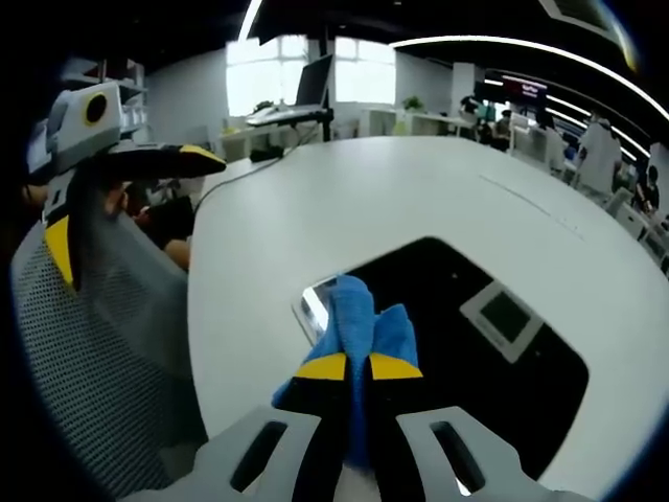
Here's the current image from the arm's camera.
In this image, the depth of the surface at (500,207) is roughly 12.0 in.
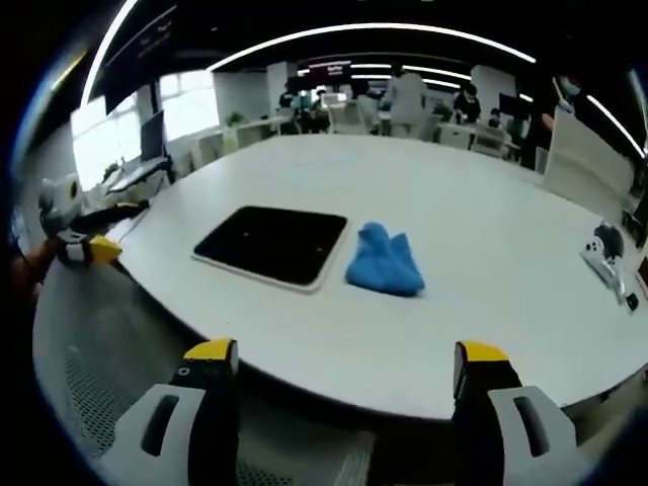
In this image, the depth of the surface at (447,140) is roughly 91.0 in.
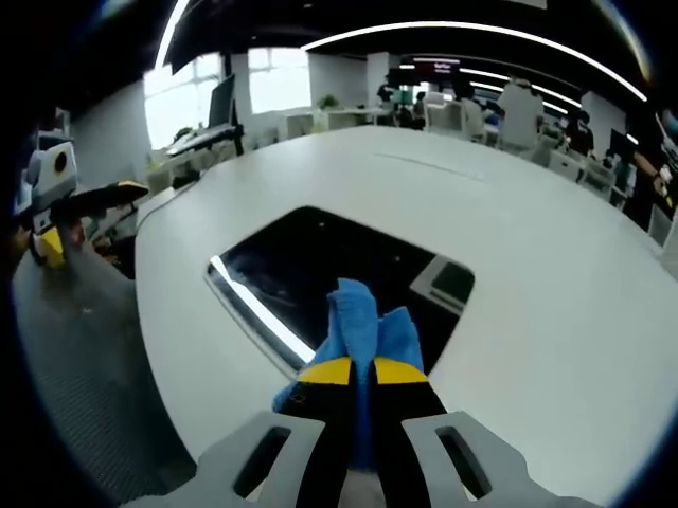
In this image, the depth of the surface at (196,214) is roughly 12.5 in.
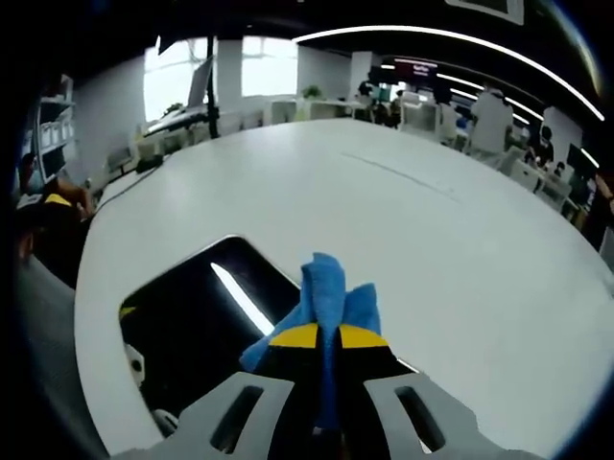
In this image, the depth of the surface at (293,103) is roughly 147.1 in.
